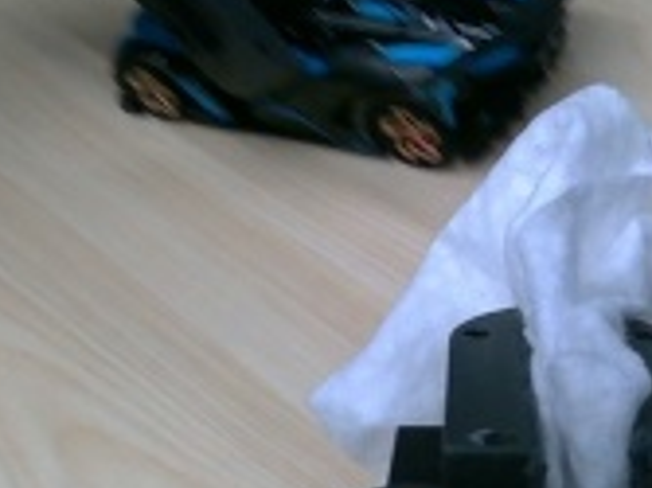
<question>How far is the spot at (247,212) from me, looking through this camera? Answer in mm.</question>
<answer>I'd say 230 mm.</answer>
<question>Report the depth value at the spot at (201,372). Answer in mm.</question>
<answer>About 197 mm.</answer>
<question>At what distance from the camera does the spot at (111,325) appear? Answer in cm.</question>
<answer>21.7 cm, roughly.</answer>
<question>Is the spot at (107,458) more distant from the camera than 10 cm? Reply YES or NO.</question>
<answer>YES</answer>
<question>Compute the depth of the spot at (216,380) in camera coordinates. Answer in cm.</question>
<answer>Somewhere near 19.4 cm.</answer>
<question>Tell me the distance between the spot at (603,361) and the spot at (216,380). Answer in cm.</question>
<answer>I'd say 12.3 cm.</answer>
